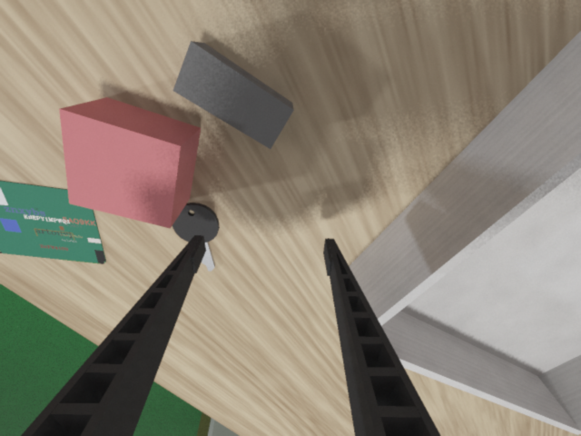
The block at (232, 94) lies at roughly 0.106 m from the camera.
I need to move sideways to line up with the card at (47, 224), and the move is 0.133 m left.
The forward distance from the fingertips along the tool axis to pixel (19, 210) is 0.023 m.
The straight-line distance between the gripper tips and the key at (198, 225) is 0.048 m.
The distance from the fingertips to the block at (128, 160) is 0.072 m.
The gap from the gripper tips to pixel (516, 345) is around 0.252 m.
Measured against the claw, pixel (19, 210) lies left.
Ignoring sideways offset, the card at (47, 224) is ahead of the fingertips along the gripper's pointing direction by 0.023 m.
